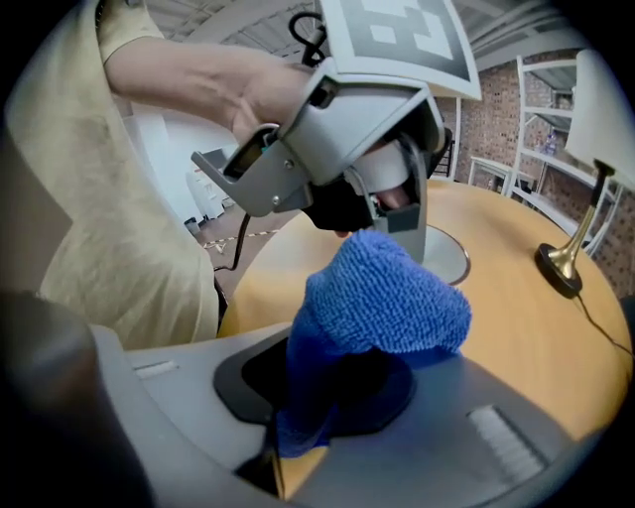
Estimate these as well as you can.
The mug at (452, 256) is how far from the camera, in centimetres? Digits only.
18.6
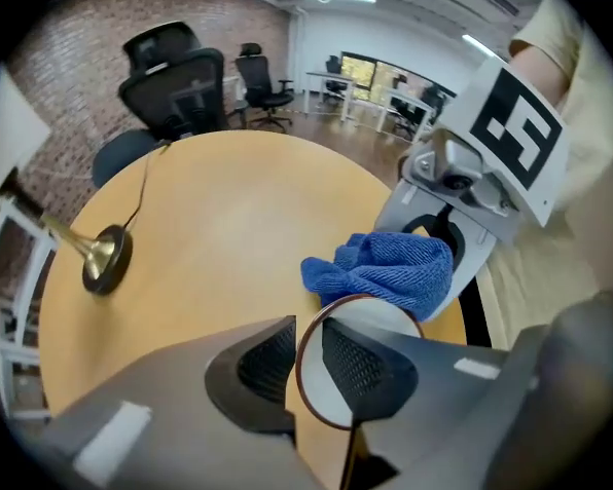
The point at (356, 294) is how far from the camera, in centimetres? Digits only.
10.5
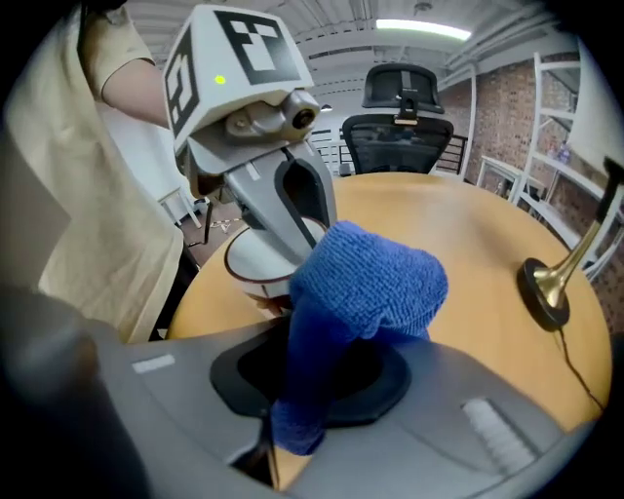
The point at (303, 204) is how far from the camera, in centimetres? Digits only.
14.2
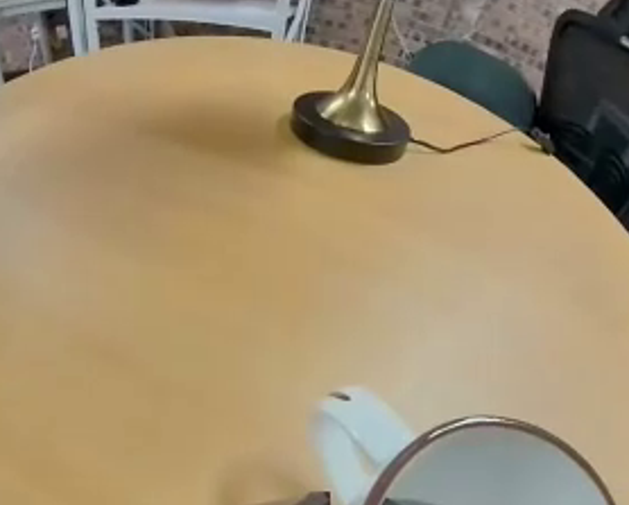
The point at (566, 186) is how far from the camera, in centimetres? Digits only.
45.6
